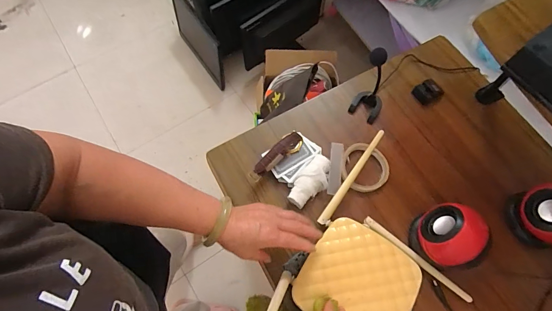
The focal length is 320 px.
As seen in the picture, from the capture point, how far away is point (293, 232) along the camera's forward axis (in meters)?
0.456

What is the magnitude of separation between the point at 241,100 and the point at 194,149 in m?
0.334

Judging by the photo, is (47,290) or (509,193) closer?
(47,290)

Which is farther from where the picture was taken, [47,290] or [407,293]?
[407,293]

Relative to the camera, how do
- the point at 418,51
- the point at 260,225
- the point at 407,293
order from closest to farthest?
the point at 260,225 → the point at 407,293 → the point at 418,51

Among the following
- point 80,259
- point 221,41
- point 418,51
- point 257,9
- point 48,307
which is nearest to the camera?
point 48,307

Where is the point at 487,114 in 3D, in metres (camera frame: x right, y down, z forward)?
(0.444, -0.087, 0.666)

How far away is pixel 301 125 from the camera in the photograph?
641 mm

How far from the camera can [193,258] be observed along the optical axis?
1211 millimetres

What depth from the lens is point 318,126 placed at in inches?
25.34

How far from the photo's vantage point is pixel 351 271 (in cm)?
49.5

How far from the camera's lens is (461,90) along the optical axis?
2.225ft

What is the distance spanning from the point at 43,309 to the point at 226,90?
1399 mm

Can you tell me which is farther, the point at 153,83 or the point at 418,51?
the point at 153,83

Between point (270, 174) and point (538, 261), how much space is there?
1.592 feet

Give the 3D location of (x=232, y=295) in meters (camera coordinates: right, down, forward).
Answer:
(-0.163, 0.521, 1.177)

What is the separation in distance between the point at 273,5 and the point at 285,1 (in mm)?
53

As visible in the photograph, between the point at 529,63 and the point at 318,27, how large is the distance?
1532mm

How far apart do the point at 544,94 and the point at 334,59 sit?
2.982ft

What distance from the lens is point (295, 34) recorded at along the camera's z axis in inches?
55.77

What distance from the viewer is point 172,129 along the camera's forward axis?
145.1 centimetres

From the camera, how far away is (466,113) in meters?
0.674

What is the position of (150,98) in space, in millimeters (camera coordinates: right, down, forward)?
(-604, -273, 1515)
